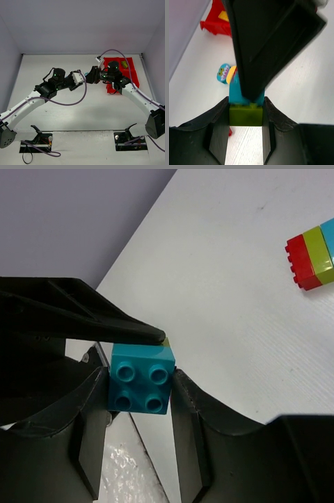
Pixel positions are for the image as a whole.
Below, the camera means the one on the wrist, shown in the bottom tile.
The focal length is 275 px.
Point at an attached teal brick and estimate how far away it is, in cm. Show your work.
Position in the image: (141, 378)
Edge pixels: (139, 412), (143, 346)
Span in pixels = √((143 − 139)² + (412 − 346)²) = 66 px
True span ≈ 3.4 cm
Distance from the camera = focal length × true span / span in pixels = 275 × 3.4 / 66 = 14.2 cm
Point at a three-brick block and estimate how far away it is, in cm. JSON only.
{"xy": [321, 252], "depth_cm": 31.5}
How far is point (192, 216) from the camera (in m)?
0.544
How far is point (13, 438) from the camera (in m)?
0.043
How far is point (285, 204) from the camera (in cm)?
40.1
